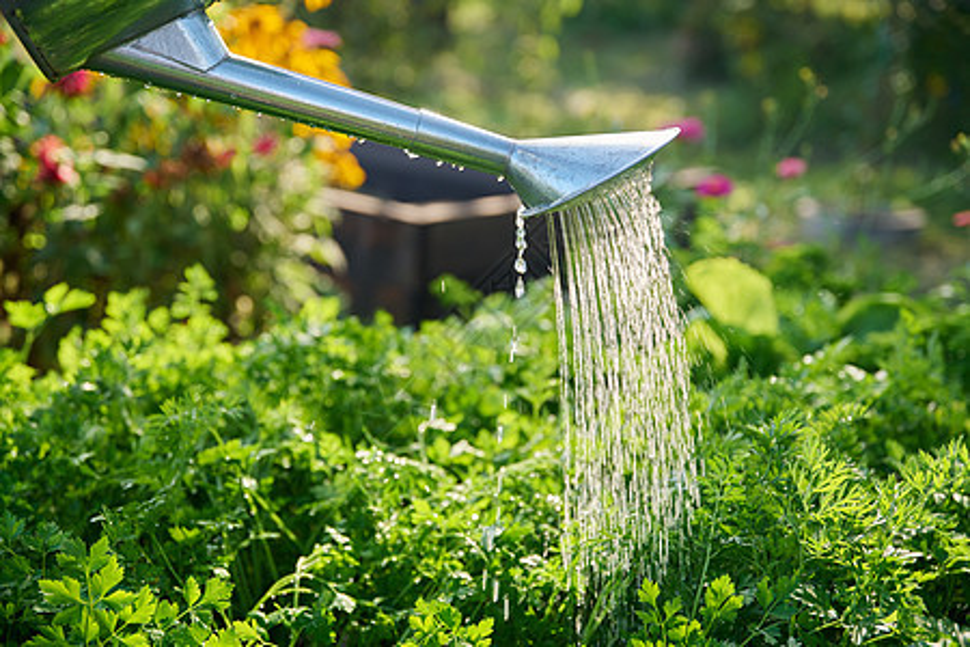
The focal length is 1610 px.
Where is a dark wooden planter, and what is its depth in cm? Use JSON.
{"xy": [427, 233], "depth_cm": 317.3}
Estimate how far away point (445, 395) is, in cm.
205.5
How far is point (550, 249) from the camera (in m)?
1.72
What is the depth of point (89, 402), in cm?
188.8
